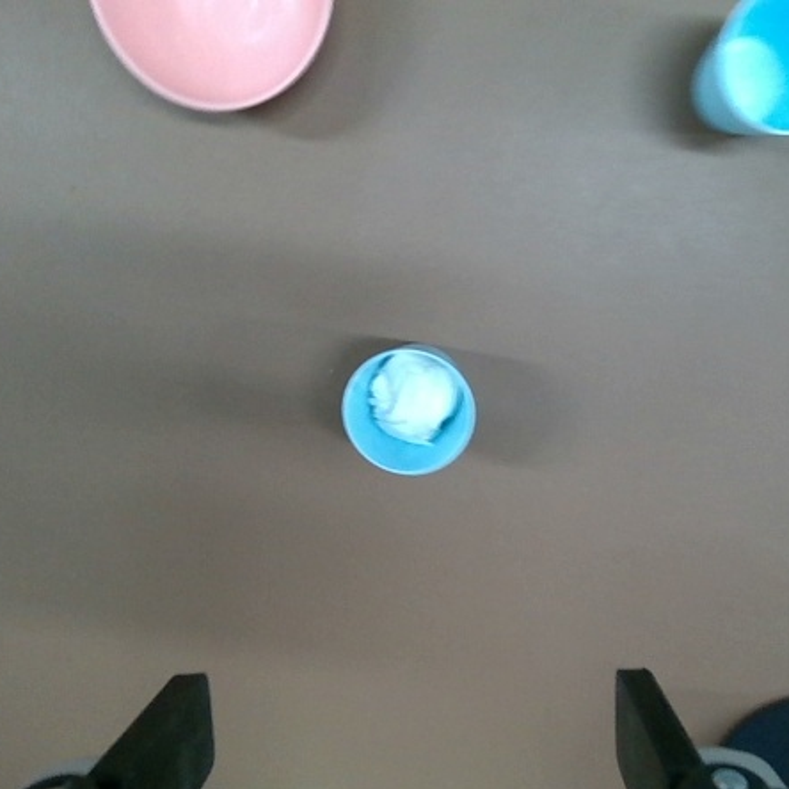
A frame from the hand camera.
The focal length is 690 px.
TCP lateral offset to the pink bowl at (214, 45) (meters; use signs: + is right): -0.137
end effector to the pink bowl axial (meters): 0.286
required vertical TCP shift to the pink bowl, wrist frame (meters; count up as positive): 0.263
